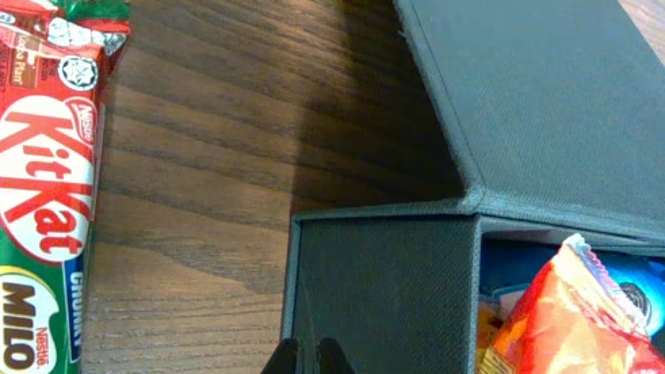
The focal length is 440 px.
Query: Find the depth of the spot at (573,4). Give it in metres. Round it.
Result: 0.23 metres
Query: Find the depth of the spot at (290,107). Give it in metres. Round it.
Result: 0.17 metres
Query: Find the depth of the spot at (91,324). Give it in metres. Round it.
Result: 0.12 metres
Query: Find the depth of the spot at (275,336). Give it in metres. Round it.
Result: 0.16 metres
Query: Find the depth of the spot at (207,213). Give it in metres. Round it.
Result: 0.15 metres
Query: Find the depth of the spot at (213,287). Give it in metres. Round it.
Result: 0.14 metres
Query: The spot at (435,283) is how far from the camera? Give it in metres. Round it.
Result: 0.10 metres
